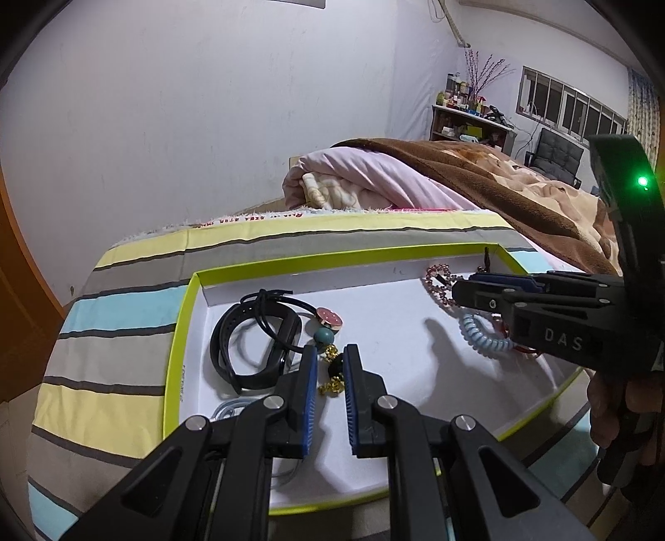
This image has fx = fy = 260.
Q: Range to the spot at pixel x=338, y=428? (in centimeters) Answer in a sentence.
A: The spot at pixel x=338, y=428 sits 12.3 cm from the camera.
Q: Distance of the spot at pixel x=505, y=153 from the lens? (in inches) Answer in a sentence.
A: The distance from the camera to the spot at pixel x=505, y=153 is 60.4 in.
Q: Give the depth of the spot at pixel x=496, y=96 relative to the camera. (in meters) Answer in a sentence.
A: Looking through the camera, the spot at pixel x=496, y=96 is about 1.476 m away.
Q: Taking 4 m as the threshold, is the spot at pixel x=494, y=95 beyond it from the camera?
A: No.
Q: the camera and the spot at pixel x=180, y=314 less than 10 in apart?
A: Yes.
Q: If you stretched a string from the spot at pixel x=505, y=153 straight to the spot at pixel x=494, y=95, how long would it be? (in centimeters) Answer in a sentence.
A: Going straight from the spot at pixel x=505, y=153 to the spot at pixel x=494, y=95 covers 66.6 cm.
